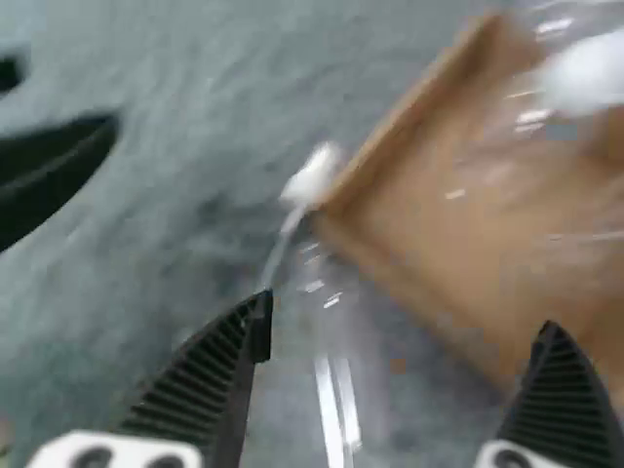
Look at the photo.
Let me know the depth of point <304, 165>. 27.7 cm
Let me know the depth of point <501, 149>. 28.2 cm
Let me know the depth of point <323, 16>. 32.3 cm
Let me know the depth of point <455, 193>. 27.3 cm
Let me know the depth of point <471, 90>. 29.3 cm
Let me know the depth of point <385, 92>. 30.0 cm
